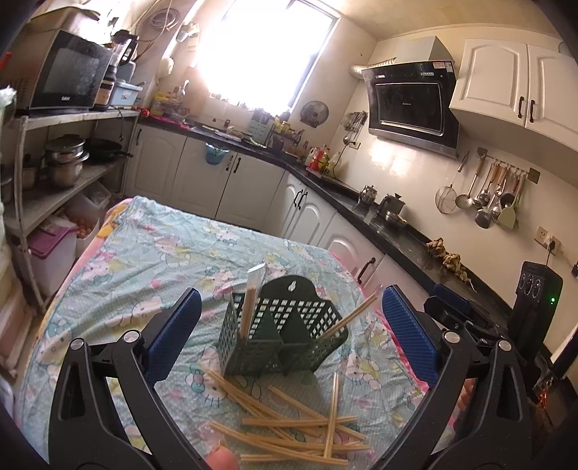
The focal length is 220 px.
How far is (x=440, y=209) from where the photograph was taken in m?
1.067

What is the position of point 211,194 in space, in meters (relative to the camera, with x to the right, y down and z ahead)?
(-0.605, -0.284, 1.659)

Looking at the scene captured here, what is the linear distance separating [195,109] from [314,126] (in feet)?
3.971

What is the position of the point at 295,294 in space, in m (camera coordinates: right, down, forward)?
(0.011, 0.096, 0.327)

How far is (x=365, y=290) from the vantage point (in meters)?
0.799

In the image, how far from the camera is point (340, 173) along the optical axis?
2.035m

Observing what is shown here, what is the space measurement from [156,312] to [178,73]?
6.970 ft

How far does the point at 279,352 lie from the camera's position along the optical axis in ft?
0.906

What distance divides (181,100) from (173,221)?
1604 mm

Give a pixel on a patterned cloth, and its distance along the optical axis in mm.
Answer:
(151, 253), 433 mm

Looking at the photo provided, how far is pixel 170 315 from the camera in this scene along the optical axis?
82 mm

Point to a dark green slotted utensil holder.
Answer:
[285, 332]

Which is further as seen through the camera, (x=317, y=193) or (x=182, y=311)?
(x=317, y=193)

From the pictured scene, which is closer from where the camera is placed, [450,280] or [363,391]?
[363,391]

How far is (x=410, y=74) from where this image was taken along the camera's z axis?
39.19 inches

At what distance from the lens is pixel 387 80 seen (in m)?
1.214

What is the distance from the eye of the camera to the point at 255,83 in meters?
1.862

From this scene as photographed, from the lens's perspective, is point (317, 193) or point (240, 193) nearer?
point (317, 193)

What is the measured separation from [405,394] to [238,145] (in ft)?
5.563
